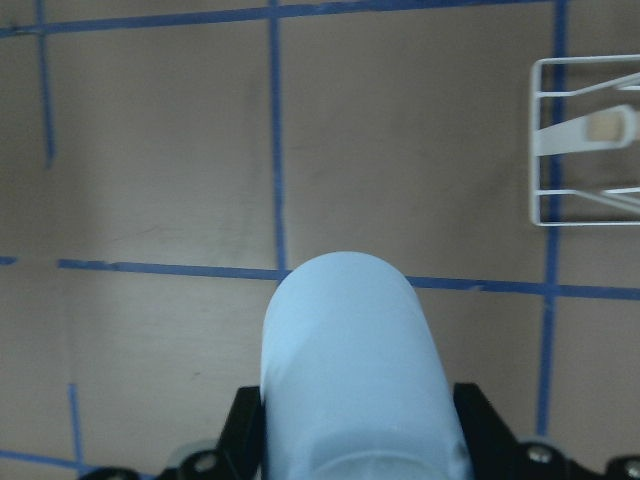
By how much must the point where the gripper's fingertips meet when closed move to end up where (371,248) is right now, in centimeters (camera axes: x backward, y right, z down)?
(-26.3, 3.3, -5.0)

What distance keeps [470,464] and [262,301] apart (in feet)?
1.117

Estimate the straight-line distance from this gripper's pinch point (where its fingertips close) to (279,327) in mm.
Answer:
38

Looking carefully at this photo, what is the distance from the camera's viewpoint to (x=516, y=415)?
416mm

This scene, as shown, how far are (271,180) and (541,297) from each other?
0.260 metres

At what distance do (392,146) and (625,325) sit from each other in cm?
24.6

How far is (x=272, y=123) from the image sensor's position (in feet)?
1.399

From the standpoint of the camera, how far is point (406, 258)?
418 millimetres

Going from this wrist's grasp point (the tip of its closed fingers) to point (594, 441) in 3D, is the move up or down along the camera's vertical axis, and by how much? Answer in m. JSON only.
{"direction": "down", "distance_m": 0.119}

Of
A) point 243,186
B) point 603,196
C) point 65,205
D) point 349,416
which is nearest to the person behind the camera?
point 349,416

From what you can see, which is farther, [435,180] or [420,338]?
[435,180]

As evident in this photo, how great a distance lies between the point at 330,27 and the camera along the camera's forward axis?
0.404 metres

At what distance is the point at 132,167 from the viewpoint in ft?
1.518

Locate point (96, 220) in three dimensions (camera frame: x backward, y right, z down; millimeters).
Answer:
(-480, -233, -20)

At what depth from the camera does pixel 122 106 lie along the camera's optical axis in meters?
0.456

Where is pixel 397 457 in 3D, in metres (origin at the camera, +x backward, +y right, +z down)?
(-0.119, 0.019, 0.056)

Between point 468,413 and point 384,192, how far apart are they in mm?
294

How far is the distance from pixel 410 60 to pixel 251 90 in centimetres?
14.4

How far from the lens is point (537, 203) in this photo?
0.386 meters

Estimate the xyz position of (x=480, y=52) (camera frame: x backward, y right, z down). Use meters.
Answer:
(-0.382, 0.130, -0.154)

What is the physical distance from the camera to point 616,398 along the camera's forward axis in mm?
395

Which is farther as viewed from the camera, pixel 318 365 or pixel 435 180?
pixel 435 180

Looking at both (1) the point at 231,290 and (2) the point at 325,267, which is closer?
(2) the point at 325,267

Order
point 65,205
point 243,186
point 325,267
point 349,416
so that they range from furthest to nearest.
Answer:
1. point 65,205
2. point 243,186
3. point 325,267
4. point 349,416

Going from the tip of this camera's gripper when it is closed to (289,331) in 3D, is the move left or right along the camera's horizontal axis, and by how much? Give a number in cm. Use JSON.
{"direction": "left", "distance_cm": 2.3}

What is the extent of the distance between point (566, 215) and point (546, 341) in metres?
0.110

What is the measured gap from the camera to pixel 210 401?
1.576ft
